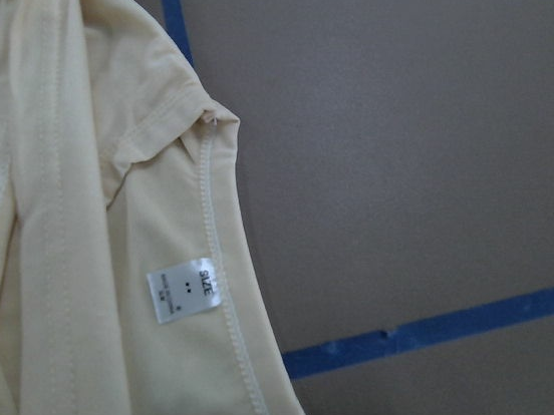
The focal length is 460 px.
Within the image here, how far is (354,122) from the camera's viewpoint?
22.0cm

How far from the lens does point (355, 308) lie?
0.183 metres

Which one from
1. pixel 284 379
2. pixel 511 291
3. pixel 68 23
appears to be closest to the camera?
pixel 284 379

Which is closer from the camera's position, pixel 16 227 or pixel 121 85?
pixel 16 227

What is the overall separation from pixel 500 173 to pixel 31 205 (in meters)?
0.202

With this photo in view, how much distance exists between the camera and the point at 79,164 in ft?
0.639

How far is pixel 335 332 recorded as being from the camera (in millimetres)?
178

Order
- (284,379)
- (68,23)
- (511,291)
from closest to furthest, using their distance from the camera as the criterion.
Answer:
(284,379), (511,291), (68,23)

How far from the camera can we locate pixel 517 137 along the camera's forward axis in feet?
0.710

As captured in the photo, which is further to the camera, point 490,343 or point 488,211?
point 488,211

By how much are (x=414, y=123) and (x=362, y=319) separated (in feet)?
0.318

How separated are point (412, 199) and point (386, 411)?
0.087m

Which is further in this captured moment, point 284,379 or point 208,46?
point 208,46

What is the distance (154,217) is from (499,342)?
0.478 feet

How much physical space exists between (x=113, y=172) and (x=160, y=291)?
0.202 ft

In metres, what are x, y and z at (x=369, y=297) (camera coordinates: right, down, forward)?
(0.037, 0.036, 0.185)

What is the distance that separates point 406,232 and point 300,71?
0.318 feet

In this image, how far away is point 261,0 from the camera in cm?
25.5

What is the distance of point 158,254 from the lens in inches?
7.45

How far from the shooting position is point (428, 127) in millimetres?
219

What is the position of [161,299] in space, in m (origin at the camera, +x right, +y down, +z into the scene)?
(-0.046, 0.036, 0.181)

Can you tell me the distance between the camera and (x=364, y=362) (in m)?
0.173

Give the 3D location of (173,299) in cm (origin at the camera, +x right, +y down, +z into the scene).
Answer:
(-4.1, 3.6, 18.1)
